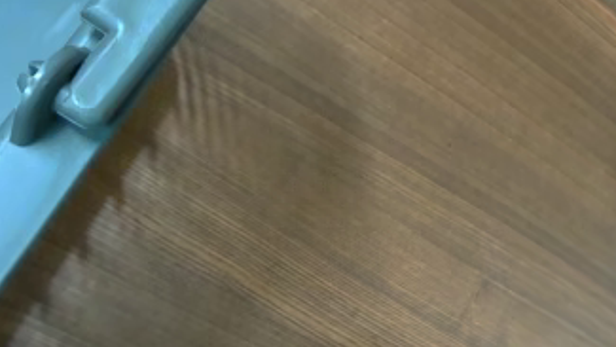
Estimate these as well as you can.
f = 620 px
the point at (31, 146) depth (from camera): 229 mm
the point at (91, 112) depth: 203 mm
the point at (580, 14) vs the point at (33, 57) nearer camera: The point at (33, 57)
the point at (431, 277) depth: 437 mm
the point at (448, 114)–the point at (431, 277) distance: 126 mm
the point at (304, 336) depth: 407 mm
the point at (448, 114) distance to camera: 466 mm
